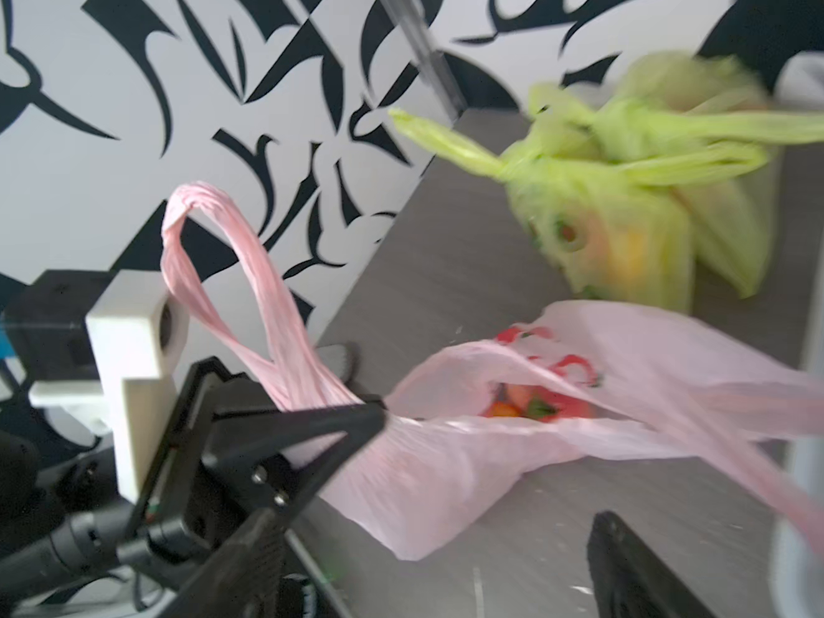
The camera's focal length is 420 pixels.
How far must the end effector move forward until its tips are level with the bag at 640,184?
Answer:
32.1 cm or so.
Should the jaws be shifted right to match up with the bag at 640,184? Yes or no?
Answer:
Yes
